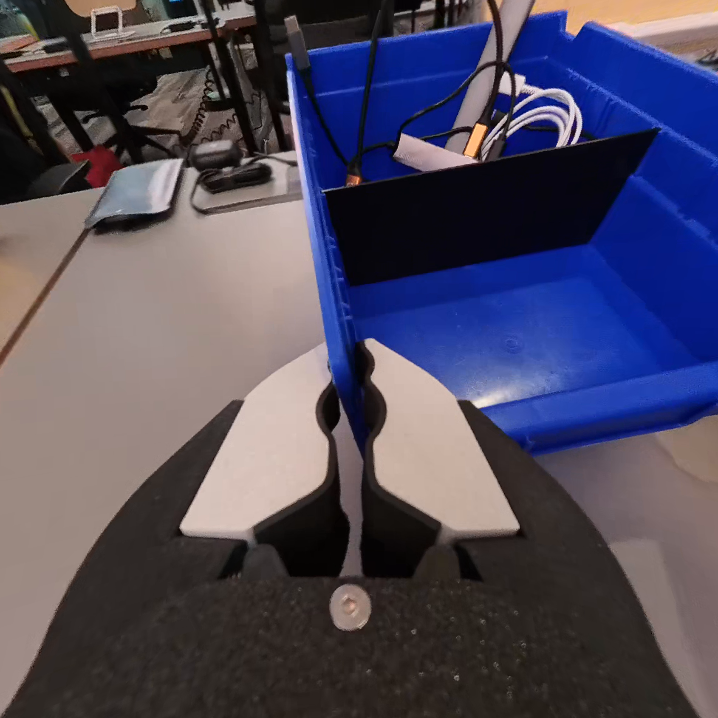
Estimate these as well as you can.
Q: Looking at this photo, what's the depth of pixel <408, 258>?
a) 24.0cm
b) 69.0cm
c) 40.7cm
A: a) 24.0cm
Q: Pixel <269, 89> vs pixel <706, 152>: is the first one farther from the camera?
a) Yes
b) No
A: a) Yes
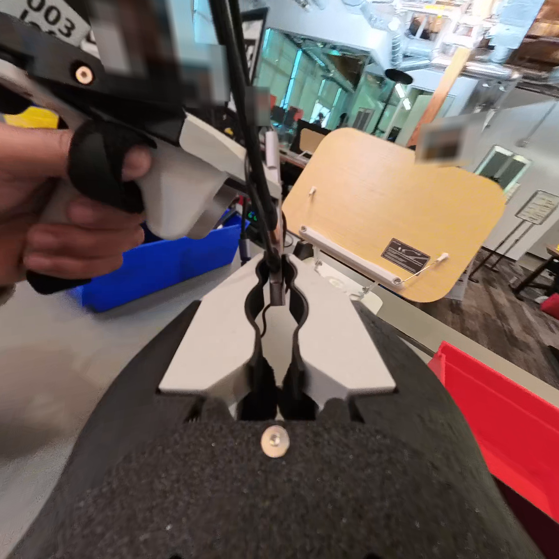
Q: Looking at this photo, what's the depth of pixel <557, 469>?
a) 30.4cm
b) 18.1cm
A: a) 30.4cm
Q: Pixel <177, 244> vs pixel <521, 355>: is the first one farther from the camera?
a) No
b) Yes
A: a) No
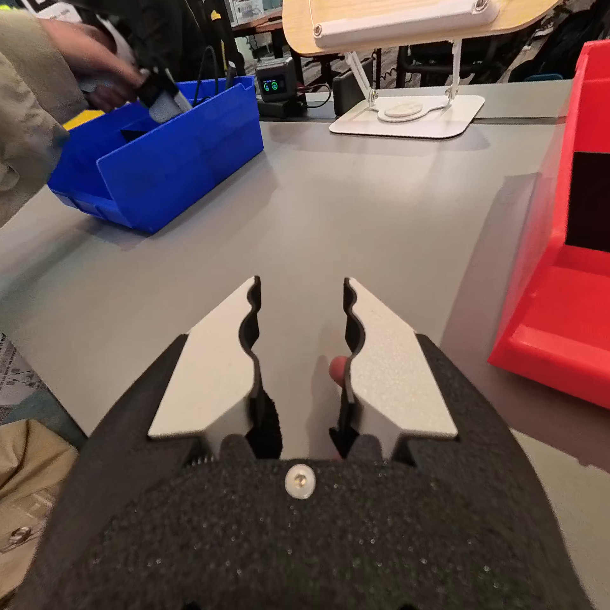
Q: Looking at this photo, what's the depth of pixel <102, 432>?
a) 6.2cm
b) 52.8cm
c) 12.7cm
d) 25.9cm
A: a) 6.2cm
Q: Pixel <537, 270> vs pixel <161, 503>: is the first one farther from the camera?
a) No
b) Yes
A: b) Yes
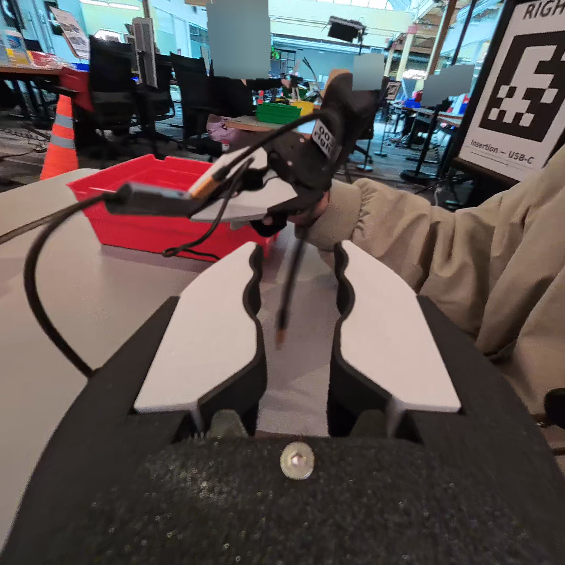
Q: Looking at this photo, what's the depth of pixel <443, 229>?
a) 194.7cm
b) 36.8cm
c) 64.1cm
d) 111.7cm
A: b) 36.8cm
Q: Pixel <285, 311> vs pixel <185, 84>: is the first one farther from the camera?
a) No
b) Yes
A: a) No
